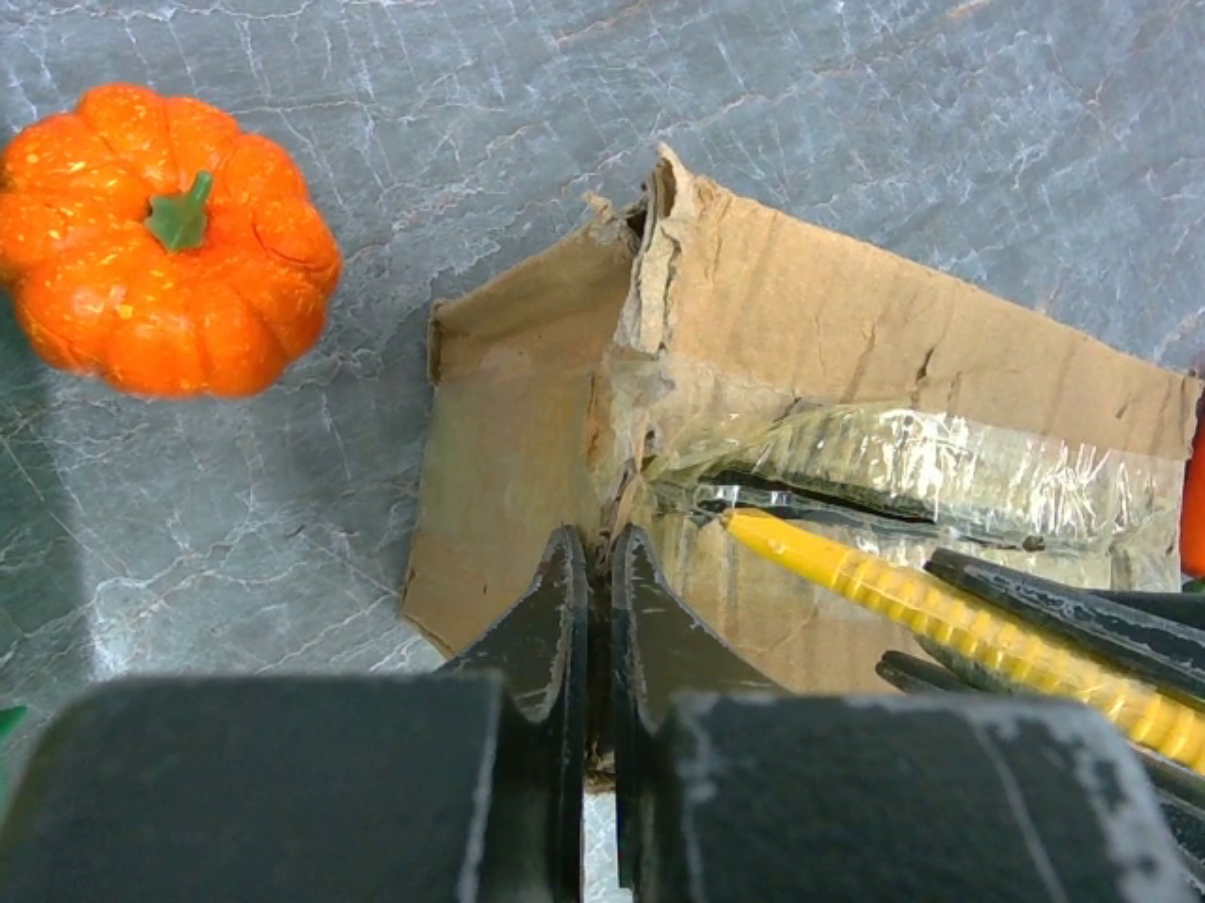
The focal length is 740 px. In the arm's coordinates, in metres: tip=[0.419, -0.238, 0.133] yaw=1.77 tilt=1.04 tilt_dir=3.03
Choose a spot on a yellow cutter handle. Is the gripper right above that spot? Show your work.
Yellow cutter handle: at (1036, 659)
Spot straight below the gripper: (450, 540)
Error right in the picture ~ 0.039 m
Error up in the picture ~ -0.015 m
Picture right, in the arm's axes = (cos(yaw), sin(yaw)) = (cos(1.77), sin(1.77)) = (-0.198, 0.980)
Picture up, in the arm's axes = (-sin(yaw), cos(yaw)) = (-0.980, -0.198)
Move = error right * picture right + error up * picture up = 0.039 * (-0.198, 0.980) + (-0.015) * (-0.980, -0.198) = (0.007, 0.041) m
Goal = tip + move = (0.419, -0.238) + (0.007, 0.041) = (0.426, -0.197) m
Length of the move = sqrt(0.007**2 + 0.041**2) = 0.042 m
Lined up (within 0.02 m)? 0.042 >= 0.02, so no
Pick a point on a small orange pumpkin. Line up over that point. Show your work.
Small orange pumpkin: at (174, 262)
Spot straight below the gripper: (450, 540)
Error right in the picture ~ -0.082 m
Error up in the picture ~ 0.069 m
Picture right, in the arm's axes = (cos(yaw), sin(yaw)) = (cos(1.77), sin(1.77)) = (-0.198, 0.980)
Picture up, in the arm's axes = (-sin(yaw), cos(yaw)) = (-0.980, -0.198)
Move = error right * picture right + error up * picture up = -0.082 * (-0.198, 0.980) + 0.069 * (-0.980, -0.198) = (-0.051, -0.094) m
Goal = tip + move = (0.419, -0.238) + (-0.051, -0.094) = (0.368, -0.332) m
Length of the move = sqrt((-0.051)**2 + (-0.094)**2) = 0.107 m
Already lined up (within 0.02 m)? 0.107 >= 0.02, so no
